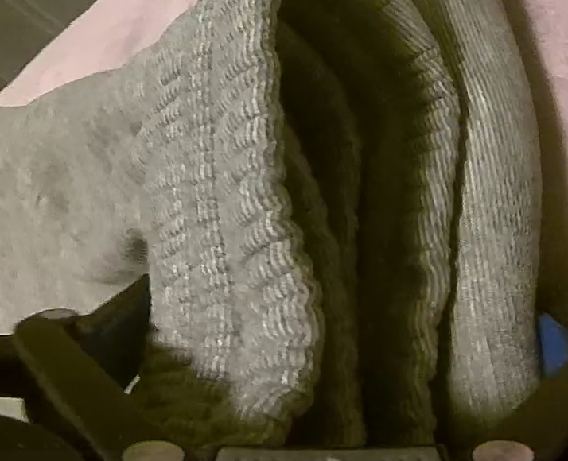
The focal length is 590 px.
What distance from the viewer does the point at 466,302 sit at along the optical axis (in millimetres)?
117

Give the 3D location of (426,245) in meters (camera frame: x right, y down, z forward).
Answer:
(0.030, 0.003, 0.122)

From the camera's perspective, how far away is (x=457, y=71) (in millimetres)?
131

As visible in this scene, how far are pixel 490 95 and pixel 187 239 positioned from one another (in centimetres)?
7.4

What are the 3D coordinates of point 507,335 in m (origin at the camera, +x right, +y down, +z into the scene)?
(0.043, 0.022, 0.110)

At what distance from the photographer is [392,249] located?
12.4 centimetres

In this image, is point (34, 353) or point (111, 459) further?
point (34, 353)

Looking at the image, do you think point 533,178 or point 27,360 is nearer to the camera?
point 27,360

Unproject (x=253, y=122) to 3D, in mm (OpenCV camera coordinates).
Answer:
(-5, -19, 102)

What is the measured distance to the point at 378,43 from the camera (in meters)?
0.127

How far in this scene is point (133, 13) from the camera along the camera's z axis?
43.0cm

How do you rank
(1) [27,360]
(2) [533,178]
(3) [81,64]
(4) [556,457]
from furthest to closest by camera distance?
1. (3) [81,64]
2. (2) [533,178]
3. (1) [27,360]
4. (4) [556,457]

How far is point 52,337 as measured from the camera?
0.291 feet

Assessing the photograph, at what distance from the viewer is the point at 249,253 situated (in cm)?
10.2

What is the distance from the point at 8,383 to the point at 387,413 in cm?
7.2

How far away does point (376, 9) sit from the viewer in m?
0.124

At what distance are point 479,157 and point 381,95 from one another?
2.6 centimetres

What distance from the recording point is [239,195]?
0.104 metres

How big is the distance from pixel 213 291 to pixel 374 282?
3.6cm

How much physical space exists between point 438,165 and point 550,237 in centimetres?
4.8

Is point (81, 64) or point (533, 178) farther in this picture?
point (81, 64)

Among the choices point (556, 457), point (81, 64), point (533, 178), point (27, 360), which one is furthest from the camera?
point (81, 64)
